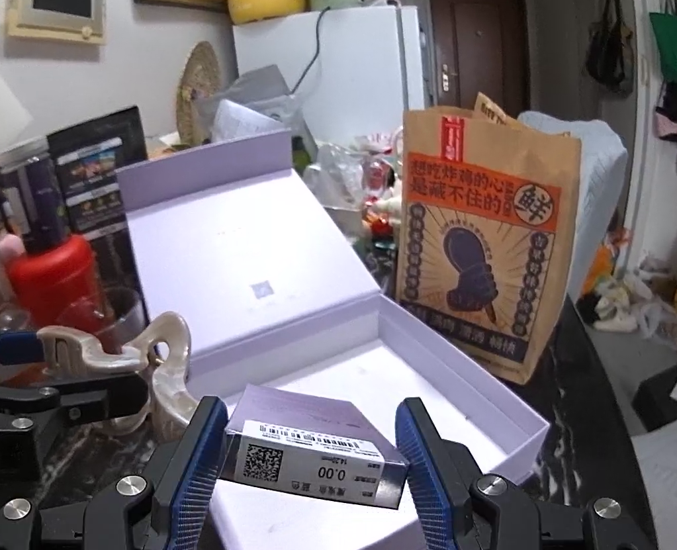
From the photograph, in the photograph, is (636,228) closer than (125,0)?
No

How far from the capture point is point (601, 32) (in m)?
1.547

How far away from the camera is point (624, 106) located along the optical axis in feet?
5.301

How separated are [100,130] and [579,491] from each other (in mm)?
614

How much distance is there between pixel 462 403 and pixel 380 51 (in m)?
0.941

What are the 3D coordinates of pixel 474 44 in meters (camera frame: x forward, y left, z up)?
(3.230, -1.292, 2.165)

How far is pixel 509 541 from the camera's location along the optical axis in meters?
0.058

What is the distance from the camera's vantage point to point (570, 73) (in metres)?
2.370

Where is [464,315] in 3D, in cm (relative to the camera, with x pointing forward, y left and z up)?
(37.1, -12.0, -3.7)

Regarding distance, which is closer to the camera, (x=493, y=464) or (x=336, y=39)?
(x=493, y=464)

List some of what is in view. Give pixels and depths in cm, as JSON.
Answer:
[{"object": "small purple carton", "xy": [315, 446], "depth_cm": 9.7}]

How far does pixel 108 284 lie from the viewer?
0.457 m

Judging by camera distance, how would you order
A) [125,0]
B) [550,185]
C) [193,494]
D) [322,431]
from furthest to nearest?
[125,0] → [550,185] → [322,431] → [193,494]

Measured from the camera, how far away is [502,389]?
28.3 cm

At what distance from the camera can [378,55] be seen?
0.964 m

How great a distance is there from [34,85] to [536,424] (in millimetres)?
791

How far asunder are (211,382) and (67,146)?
1.118 feet

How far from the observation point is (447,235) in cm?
35.7
